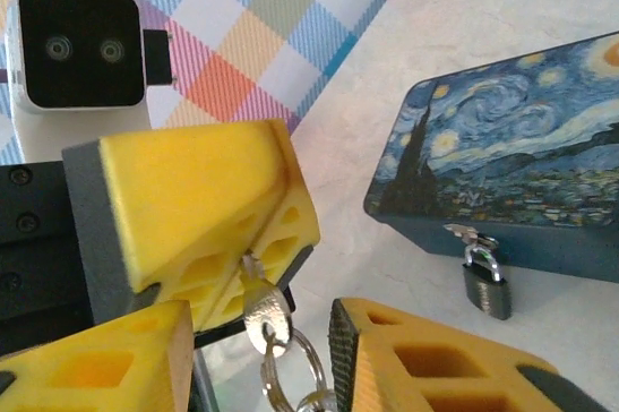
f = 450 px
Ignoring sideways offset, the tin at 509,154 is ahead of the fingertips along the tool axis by 175 millimeters.
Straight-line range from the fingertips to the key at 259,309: 6 millimeters.
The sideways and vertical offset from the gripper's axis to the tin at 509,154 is 153 millimeters right and 46 millimeters down.
